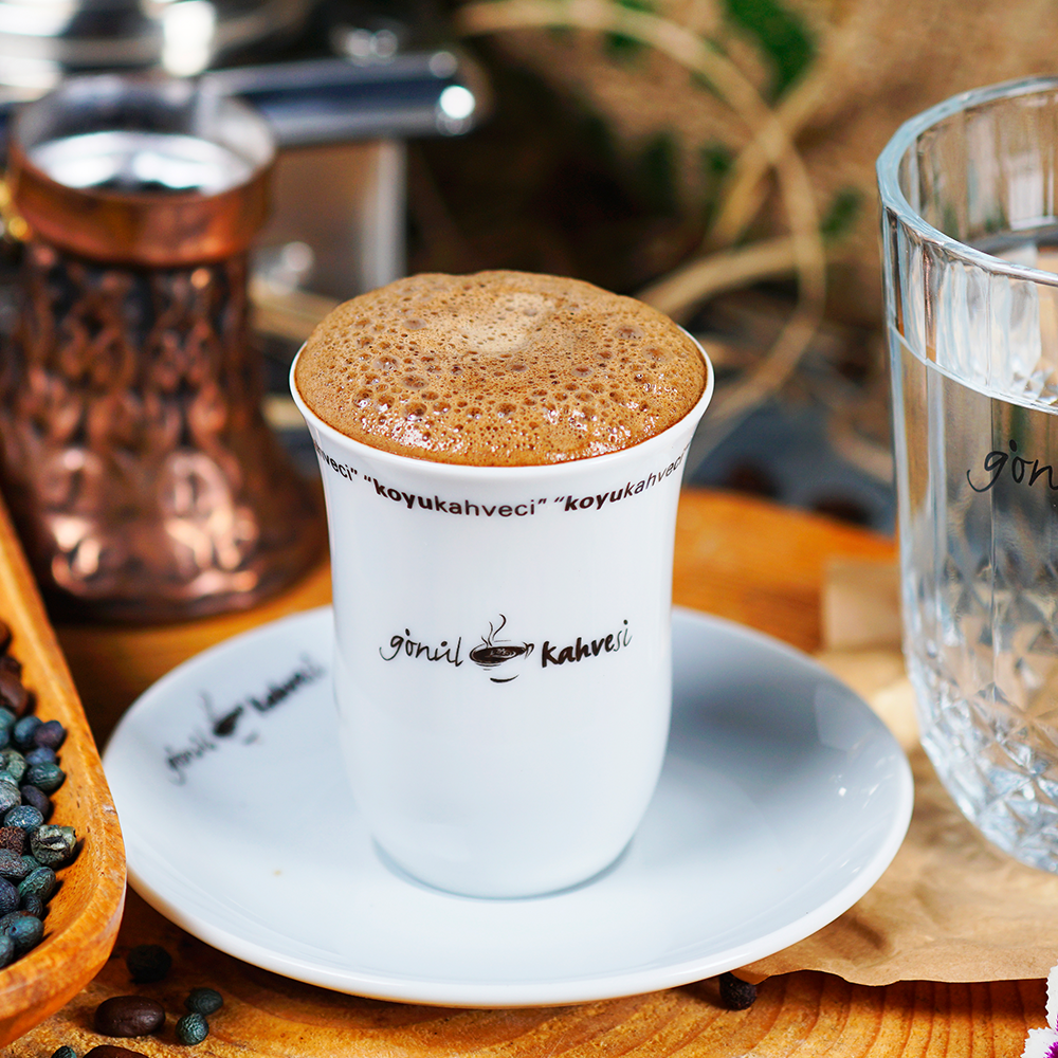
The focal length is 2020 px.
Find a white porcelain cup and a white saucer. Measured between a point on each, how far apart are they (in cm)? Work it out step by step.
White porcelain cup: pixel (503, 654), depth ≈ 28.6 cm
White saucer: pixel (383, 932), depth ≈ 29.7 cm
Gap across the image ≈ 4.5 cm
Depth gap = 29.7 − 28.6 = 1.1 cm
Straight-line distance = √(gap across the image² + depth gap²) = √(4.5² + 1.1²) = 4.6 cm
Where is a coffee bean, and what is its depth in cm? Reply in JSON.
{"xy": [129, 1016], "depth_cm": 28.7}
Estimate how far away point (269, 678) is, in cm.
35.0
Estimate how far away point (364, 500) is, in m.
0.281
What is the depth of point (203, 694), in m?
0.342
